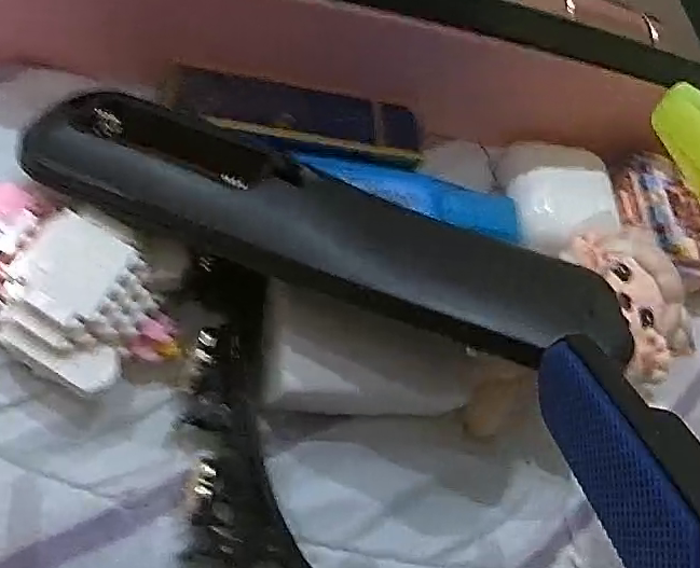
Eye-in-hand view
Locate a dark blue box and estimate the distance from the camera (cm).
column 297, row 109, 18.3cm
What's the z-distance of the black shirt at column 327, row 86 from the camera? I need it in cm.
I can't see the black shirt here.
How far apart are the pink-white brick model at column 49, row 281 and the surface at column 471, row 401 in real space, point to point? I need it in cm.
About 10.7cm.
Which one is closer up, the surface at column 195, row 8 or the surface at column 60, row 330?
It looks like the surface at column 60, row 330 is nearer.
